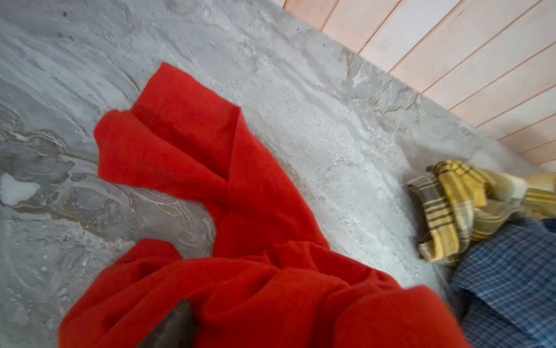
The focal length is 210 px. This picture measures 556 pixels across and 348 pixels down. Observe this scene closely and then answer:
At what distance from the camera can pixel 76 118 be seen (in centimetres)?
16.7

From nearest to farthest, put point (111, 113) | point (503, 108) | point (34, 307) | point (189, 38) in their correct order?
point (34, 307) < point (111, 113) < point (189, 38) < point (503, 108)

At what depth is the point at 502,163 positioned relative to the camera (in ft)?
1.316

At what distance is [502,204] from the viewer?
268mm

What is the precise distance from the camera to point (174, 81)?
0.204m

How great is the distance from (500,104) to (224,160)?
0.490 meters

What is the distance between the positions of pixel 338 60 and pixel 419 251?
0.841ft

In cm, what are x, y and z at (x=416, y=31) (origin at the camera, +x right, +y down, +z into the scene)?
(19.9, -19.0, 32.3)

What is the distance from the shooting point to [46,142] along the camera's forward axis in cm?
15.5

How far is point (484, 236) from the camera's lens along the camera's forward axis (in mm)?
262

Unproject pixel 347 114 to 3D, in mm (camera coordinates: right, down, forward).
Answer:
(91, -72, 286)

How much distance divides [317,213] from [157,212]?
14.7 centimetres

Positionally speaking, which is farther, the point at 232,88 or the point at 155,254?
the point at 232,88

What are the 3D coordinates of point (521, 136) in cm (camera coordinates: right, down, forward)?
(47.9, -6.7, 43.7)

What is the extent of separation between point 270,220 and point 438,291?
0.224 metres

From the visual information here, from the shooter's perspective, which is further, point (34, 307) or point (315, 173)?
point (315, 173)

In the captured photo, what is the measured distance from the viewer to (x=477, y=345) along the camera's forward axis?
201 millimetres

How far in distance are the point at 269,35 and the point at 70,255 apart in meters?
0.283

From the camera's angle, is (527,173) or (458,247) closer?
(458,247)

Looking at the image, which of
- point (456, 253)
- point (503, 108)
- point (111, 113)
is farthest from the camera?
point (503, 108)

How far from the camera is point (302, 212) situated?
19.1 cm

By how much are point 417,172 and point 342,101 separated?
14.0 cm

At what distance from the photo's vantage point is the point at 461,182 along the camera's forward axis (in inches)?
9.71
